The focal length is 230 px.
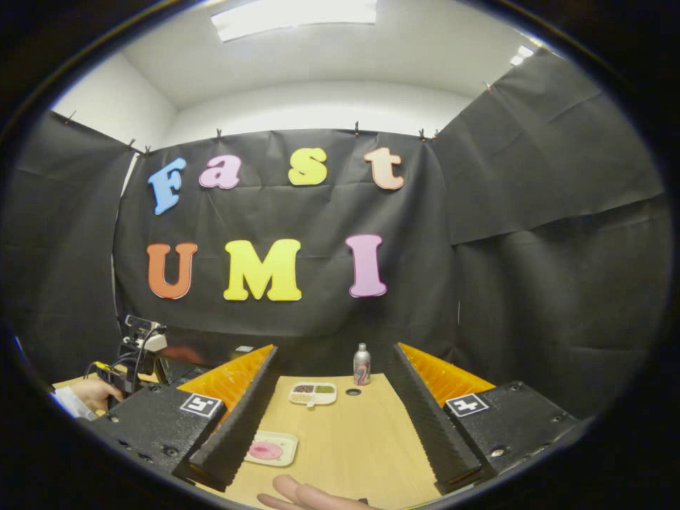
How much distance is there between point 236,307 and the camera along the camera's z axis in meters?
0.884

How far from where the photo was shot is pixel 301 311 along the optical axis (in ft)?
2.993

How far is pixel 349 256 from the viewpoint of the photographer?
97.2 cm

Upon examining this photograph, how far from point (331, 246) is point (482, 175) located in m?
0.745

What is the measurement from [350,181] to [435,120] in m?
1.113

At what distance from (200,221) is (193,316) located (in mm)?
506

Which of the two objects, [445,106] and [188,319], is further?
[445,106]

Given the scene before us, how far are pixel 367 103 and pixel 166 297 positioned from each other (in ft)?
6.338

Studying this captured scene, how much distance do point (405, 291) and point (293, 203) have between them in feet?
2.213

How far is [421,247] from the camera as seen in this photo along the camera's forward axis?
38.85 inches

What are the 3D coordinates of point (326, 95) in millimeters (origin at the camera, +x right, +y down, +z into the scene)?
(-89, -1431, 1372)

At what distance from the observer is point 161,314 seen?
2.629 feet

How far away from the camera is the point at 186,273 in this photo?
2.853ft

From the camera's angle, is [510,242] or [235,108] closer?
[510,242]

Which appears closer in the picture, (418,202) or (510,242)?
(510,242)

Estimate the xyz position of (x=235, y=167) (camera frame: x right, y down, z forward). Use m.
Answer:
(-0.530, -0.513, 0.995)

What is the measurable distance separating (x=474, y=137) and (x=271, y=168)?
3.216 ft

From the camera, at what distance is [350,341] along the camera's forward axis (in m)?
0.908

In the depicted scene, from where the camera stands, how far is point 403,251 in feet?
3.274

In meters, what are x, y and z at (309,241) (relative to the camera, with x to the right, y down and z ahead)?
(-0.130, -0.068, 0.977)

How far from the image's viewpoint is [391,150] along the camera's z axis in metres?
1.084

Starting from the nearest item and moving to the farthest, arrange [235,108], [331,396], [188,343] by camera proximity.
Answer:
[331,396], [188,343], [235,108]

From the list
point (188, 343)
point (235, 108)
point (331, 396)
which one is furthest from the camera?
point (235, 108)
